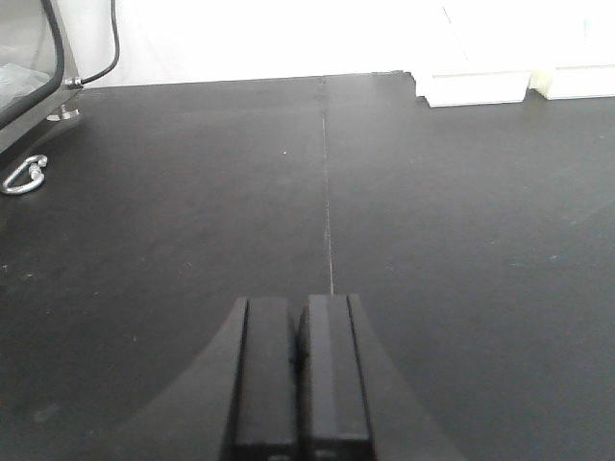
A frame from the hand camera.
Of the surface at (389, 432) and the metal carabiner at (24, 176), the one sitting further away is the metal carabiner at (24, 176).
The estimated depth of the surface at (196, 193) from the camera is 0.508 m.
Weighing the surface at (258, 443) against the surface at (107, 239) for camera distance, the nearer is the surface at (258, 443).
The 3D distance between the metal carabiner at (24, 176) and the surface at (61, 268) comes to 0.222 m.
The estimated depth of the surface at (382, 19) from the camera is 0.828 m.
